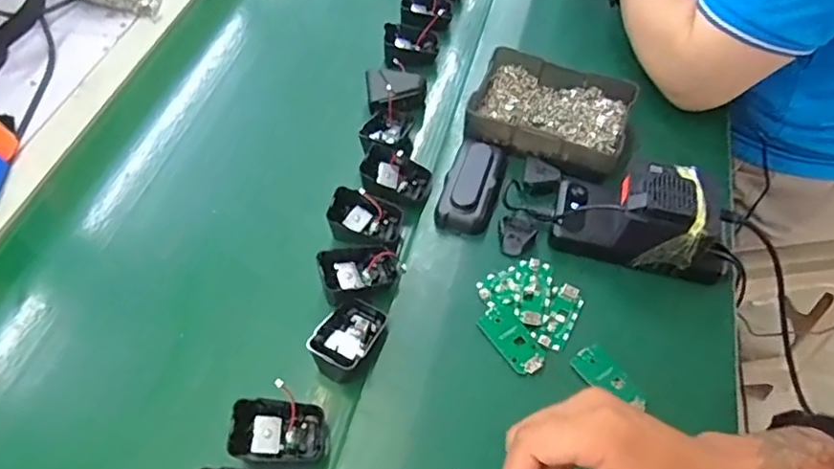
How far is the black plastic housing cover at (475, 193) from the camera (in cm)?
57.4
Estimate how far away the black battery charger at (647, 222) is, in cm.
51.4
